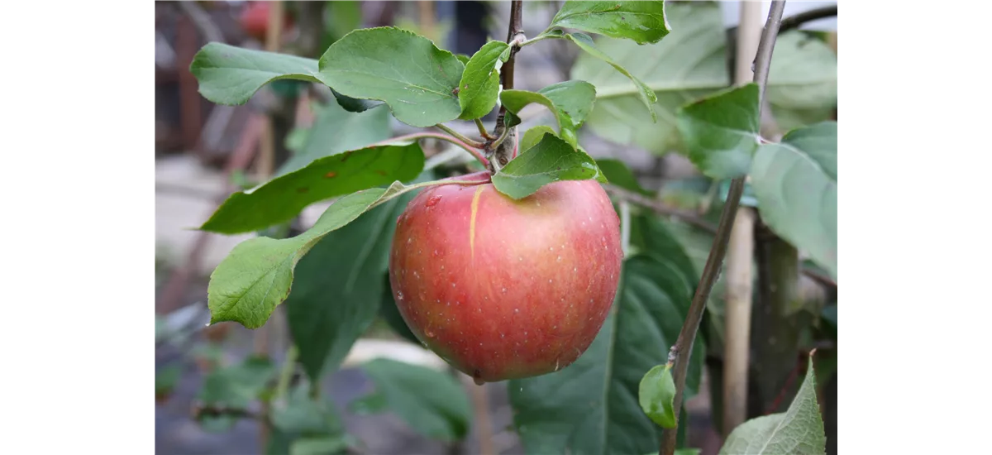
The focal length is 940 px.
The red apple near (x=506, y=275) has a width of 71 millimeters.
In camera coordinates, the green leaf near (x=316, y=184) has a depth of 339 millimeters.
The true length of the green leaf near (x=316, y=184), not its pixel size, is 85 millimeters.
